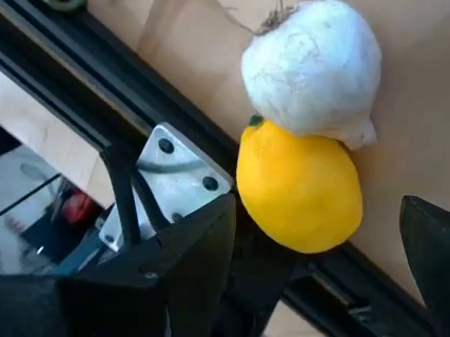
(1) Suppose the lemon at (298, 190) was accidentally set down in the black frame rail at (94, 95)'s spot. To return it, should it go left or right in this view?
(a) left
(b) right
Solution: (b)
(2) Measured horizontally, which is nearer the right border of the photo: the garlic at (312, 65) or the black frame rail at (94, 95)?
(a) the black frame rail
(b) the garlic
Solution: (b)
(3) Which of the lemon at (298, 190) or the garlic at (312, 65) leaves more empty space between itself and the top of the image?
(a) the lemon
(b) the garlic
Solution: (a)
(4) Imagine arms parked at each side of the frame. Which arm, right or left, would need to stretch less to reach the lemon at (298, 190)?
(a) left
(b) right
Solution: (b)
